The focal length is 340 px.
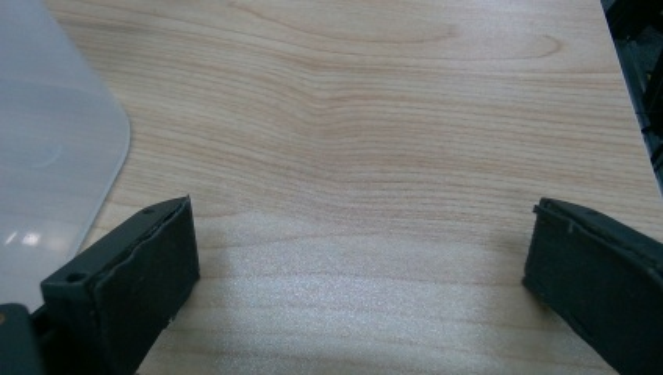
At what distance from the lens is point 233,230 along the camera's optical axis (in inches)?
4.01

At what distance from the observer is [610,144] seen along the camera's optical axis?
0.114m

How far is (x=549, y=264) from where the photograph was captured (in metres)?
0.074

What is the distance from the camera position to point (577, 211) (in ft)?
0.232

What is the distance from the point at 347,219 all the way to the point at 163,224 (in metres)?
0.052

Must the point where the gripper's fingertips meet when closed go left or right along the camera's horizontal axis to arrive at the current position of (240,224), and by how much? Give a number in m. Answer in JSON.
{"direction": "left", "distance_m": 0.036}

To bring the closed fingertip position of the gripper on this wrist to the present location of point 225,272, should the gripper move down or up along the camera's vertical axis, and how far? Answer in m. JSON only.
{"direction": "down", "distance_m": 0.018}

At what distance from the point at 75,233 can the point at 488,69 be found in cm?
15.3

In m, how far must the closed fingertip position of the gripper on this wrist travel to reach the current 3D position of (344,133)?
0.026

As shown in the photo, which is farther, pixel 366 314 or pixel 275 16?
pixel 275 16

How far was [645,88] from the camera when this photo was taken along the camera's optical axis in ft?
3.021

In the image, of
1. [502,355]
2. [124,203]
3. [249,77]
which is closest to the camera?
[502,355]

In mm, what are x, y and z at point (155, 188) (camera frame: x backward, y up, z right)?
(-109, 0, -56)

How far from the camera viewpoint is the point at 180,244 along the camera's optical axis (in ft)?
0.248

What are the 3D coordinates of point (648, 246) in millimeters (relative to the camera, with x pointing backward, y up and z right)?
(-59, -10, 55)

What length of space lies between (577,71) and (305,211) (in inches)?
4.64

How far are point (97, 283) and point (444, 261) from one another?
0.082 meters

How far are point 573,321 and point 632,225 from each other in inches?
2.10

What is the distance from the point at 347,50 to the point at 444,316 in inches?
4.06

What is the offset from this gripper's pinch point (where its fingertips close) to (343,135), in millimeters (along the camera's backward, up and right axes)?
(-5, 24, -5)

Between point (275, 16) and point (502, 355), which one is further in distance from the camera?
point (275, 16)

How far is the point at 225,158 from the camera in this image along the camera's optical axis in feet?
0.374

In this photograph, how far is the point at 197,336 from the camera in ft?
0.290

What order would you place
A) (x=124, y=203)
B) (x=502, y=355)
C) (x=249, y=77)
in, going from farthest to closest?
1. (x=249, y=77)
2. (x=124, y=203)
3. (x=502, y=355)

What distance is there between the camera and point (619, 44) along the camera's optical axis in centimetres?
100.1

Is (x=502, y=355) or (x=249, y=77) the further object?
(x=249, y=77)

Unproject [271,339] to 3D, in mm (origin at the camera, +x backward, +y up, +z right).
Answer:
(-88, -40, -15)
